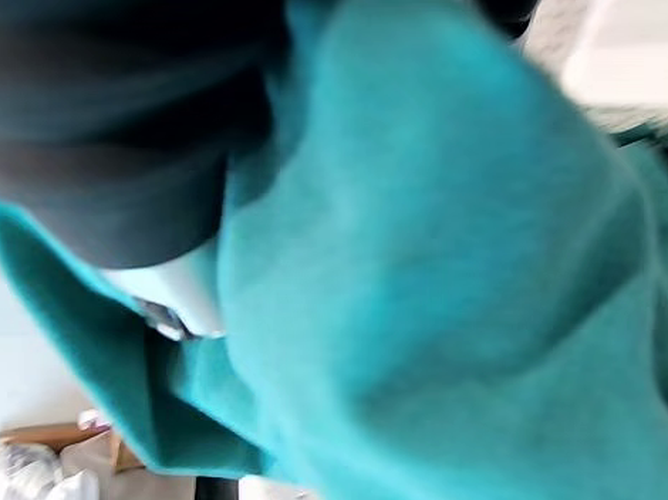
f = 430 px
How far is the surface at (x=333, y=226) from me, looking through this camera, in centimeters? 6.5 cm
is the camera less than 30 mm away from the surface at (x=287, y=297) no
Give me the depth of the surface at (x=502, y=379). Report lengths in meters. 0.067 m
